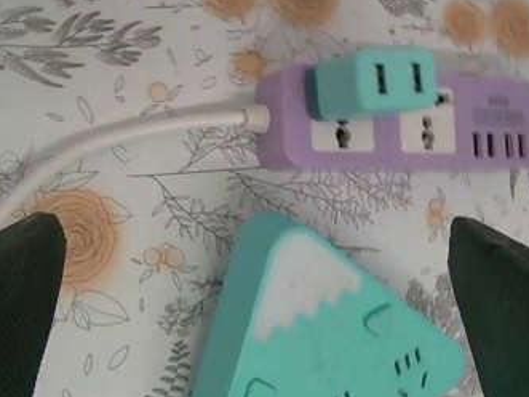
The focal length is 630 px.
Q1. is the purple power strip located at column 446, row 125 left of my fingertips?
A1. No.

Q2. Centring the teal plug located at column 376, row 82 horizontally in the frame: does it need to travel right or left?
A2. left

